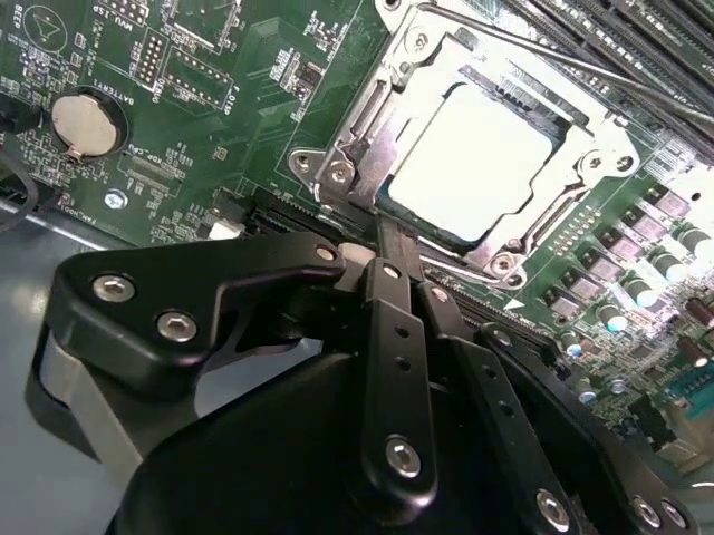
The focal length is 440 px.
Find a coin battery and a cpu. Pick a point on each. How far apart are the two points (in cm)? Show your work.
Coin battery: at (84, 123), depth ≈ 14.0 cm
Cpu: at (480, 156), depth ≈ 14.2 cm
Gap in the image plane ≈ 12.8 cm
Depth gap = 14.2 − 14.0 = 0.2 cm
Straight-line distance = √(gap in the image plane² + depth gap²) = √(12.8² + 0.2²) = 12.8 cm
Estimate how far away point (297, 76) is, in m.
0.138
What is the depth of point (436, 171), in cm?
14.5
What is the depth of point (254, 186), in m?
0.158
